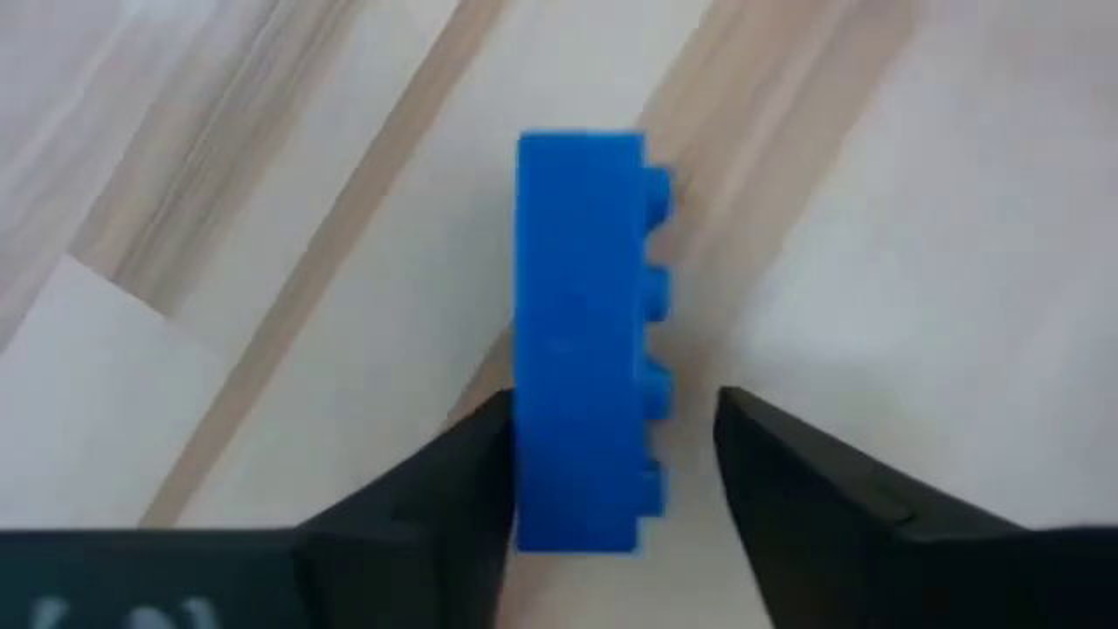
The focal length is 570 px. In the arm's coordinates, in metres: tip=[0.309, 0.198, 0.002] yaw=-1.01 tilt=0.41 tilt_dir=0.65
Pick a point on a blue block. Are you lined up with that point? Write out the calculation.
Blue block: pixel (586, 341)
Spot straight below the gripper: (622, 410)
Error right in the picture ≈ -0.007 m
Error up in the picture ≈ 0.013 m
Picture right, in the arm's axes = (cos(yaw), sin(yaw)) = (cos(-1.01), sin(-1.01)) = (0.532, -0.847)
Picture up, in the arm's axes = (-sin(yaw), cos(yaw)) = (0.847, 0.532)
Move = error right * picture right + error up * picture up = -0.007 * (0.532, -0.847) + 0.013 * (0.847, 0.532) = (0.007, 0.013) m
Target = tip + move = (0.309, 0.198) + (0.007, 0.013) = (0.316, 0.211) m
Length of the move = sqrt(0.007^2 + 0.013^2) = 0.015 m
Lined up (within 0.02 m)? 0.015 < 0.02, so yes
